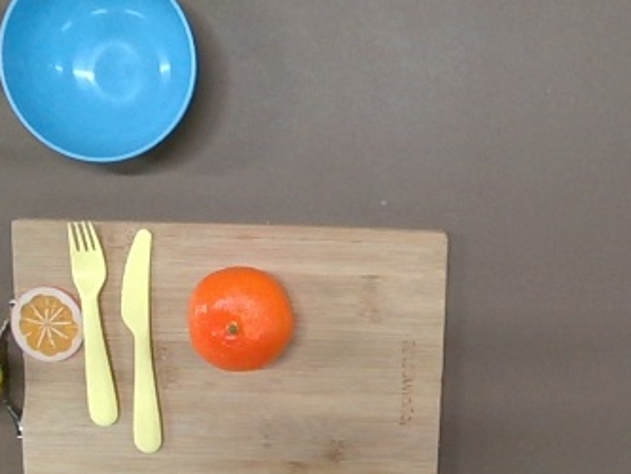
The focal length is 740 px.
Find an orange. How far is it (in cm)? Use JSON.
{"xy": [239, 309], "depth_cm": 50.7}
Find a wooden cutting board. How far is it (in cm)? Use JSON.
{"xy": [324, 438], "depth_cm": 58.2}
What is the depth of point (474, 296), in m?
0.57
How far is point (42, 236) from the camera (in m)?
0.56
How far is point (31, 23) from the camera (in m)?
0.51
